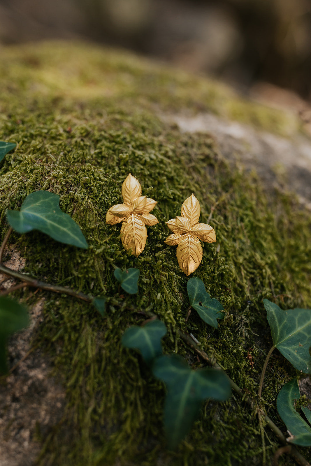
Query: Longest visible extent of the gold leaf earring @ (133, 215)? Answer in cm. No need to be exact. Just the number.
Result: 4
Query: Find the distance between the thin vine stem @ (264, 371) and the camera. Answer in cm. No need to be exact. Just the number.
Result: 13
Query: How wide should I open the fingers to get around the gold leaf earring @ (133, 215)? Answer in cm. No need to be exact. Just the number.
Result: 2
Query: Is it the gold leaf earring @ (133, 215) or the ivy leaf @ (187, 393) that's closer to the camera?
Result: ivy leaf
